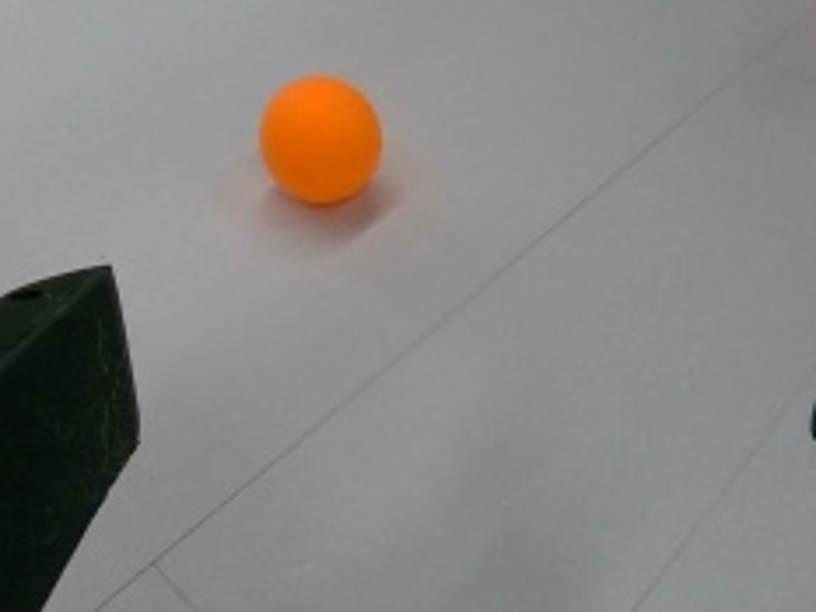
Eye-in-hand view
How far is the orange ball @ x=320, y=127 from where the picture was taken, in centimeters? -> 23.3
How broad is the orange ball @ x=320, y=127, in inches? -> 1.5
